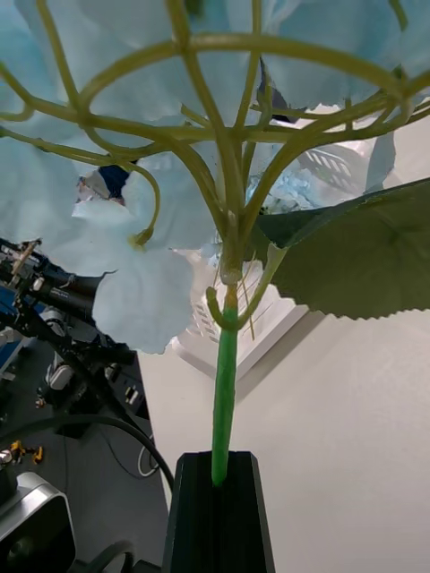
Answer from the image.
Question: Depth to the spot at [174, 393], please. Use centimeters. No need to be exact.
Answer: 66 cm.

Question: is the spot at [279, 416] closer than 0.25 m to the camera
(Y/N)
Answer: N.

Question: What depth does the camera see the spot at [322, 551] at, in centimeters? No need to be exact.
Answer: 35 cm.

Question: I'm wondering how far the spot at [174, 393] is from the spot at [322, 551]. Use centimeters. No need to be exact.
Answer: 37 cm.

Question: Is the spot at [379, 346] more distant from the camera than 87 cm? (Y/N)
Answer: N.

